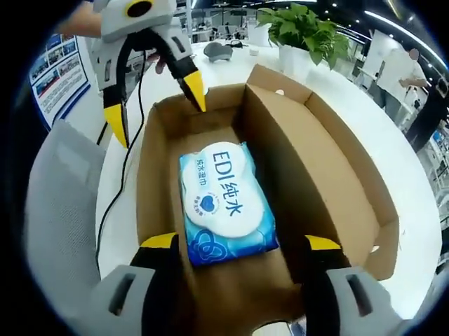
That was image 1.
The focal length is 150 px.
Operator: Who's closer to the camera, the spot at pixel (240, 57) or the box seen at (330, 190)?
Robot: The box seen at (330, 190)
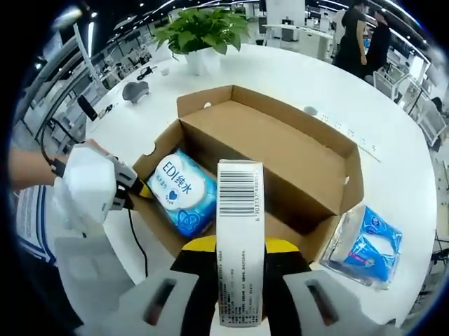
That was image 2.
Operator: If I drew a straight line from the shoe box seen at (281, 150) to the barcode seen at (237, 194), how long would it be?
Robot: 14.3 centimeters
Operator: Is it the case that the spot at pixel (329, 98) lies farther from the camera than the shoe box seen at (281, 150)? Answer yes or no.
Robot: Yes
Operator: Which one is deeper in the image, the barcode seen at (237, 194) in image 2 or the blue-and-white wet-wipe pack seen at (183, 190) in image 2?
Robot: The blue-and-white wet-wipe pack
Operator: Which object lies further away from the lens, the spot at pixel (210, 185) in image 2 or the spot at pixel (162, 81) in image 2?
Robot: The spot at pixel (162, 81) in image 2
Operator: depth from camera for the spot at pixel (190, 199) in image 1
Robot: 13.6 centimeters
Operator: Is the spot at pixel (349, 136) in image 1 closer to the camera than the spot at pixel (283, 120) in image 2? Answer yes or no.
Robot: Yes
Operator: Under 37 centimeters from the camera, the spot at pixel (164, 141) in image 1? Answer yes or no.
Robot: Yes
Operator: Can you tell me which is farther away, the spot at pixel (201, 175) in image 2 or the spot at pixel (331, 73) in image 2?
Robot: The spot at pixel (331, 73) in image 2
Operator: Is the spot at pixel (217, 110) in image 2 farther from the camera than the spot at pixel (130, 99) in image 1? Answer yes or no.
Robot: No
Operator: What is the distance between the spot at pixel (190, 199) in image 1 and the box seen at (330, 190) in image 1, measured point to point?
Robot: 13.4 centimeters
